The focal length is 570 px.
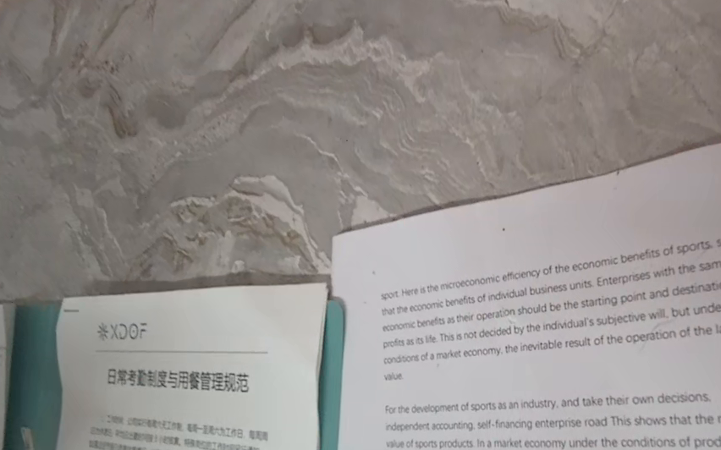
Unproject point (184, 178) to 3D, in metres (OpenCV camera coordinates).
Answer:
(-0.098, -0.023, 0.359)

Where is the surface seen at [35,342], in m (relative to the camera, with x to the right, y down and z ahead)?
(-0.214, 0.077, 0.422)

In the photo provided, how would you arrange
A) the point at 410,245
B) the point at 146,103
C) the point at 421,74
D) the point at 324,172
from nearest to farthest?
1. the point at 410,245
2. the point at 421,74
3. the point at 324,172
4. the point at 146,103

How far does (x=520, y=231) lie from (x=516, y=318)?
0.103ft

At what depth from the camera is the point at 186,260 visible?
1.117ft

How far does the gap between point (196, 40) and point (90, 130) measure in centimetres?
11.4

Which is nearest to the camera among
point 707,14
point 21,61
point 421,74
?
point 707,14

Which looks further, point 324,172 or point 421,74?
point 324,172

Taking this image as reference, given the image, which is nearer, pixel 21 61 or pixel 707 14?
pixel 707 14

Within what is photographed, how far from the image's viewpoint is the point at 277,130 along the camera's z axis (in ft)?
1.04

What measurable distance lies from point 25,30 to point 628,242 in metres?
0.54

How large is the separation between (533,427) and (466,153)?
0.11m

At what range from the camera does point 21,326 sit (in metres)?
0.44

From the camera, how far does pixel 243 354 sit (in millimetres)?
284

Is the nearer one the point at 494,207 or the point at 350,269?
the point at 494,207

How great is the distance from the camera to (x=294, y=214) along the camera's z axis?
0.963 ft

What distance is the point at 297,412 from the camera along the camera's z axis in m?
0.26

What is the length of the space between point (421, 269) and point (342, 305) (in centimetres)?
4.3

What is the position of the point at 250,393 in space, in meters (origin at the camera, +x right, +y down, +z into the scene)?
(-0.051, 0.076, 0.277)

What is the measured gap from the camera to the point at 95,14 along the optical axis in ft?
1.56

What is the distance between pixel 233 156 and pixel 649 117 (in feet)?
0.73

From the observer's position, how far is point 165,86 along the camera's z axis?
39.3cm

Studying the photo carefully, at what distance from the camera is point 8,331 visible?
17.47 inches
